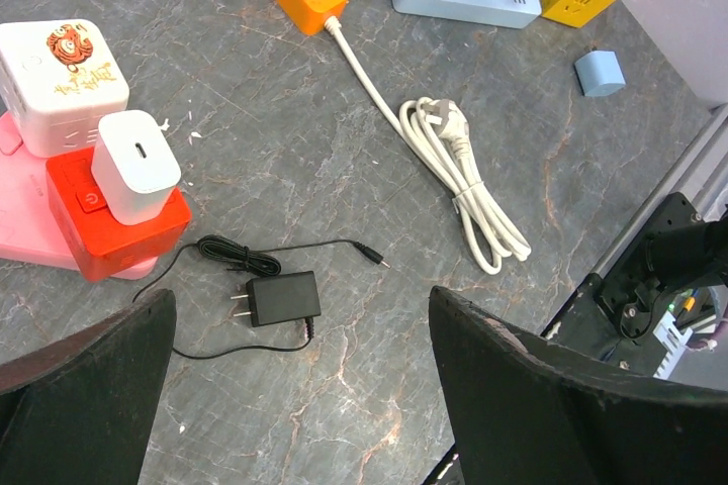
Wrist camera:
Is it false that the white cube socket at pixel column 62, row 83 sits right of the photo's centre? Yes
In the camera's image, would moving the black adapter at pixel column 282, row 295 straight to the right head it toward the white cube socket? No
